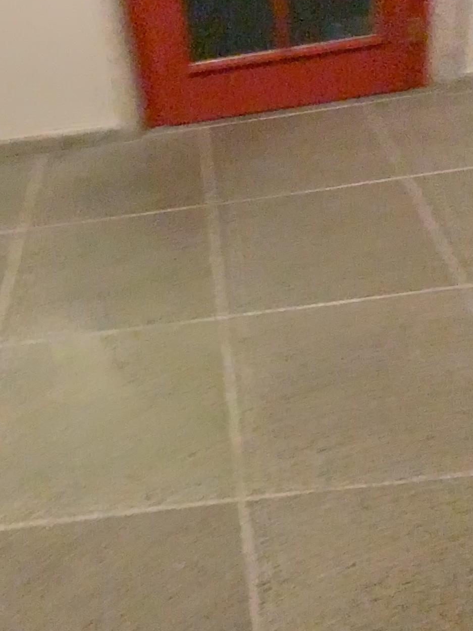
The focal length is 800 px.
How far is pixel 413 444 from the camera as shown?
5.97 feet

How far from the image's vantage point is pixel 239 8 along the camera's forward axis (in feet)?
10.5

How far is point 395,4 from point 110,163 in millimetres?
1263

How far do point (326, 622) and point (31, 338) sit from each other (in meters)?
1.23

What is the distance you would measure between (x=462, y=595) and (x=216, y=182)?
6.12 ft

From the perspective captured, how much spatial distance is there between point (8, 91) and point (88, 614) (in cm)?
236

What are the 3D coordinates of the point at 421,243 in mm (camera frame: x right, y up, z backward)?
(565, 220, -2507)

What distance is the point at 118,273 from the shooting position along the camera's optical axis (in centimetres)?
254

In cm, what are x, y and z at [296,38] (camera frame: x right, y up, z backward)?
(24, 111, -329)

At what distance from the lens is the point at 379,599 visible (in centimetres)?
151

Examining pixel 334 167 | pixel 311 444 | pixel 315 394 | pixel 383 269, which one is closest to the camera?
pixel 311 444

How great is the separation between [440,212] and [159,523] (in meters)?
1.47

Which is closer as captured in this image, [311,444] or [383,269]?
[311,444]

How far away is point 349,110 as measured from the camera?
11.0 ft

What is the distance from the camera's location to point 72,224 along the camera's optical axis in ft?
9.33

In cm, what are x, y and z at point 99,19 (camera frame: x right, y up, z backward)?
(-54, 115, -317)

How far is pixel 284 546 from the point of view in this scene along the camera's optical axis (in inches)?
63.9

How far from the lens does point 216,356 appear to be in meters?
2.15

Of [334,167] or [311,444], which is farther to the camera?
[334,167]

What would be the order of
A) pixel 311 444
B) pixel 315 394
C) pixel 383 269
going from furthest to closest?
pixel 383 269 > pixel 315 394 > pixel 311 444

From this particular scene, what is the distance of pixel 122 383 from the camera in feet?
6.89

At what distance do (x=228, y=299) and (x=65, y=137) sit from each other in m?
1.44
